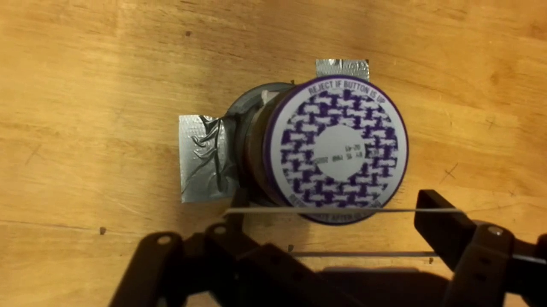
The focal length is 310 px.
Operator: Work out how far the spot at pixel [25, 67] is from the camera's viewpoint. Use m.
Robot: 0.226 m
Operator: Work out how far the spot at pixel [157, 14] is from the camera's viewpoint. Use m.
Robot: 0.242 m
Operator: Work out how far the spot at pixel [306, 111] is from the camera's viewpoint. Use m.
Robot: 0.130 m
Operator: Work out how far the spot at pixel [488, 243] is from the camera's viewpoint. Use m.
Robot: 0.101 m
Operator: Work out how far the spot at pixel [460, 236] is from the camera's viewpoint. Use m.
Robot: 0.125 m
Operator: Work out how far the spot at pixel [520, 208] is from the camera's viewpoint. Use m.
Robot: 0.313 m
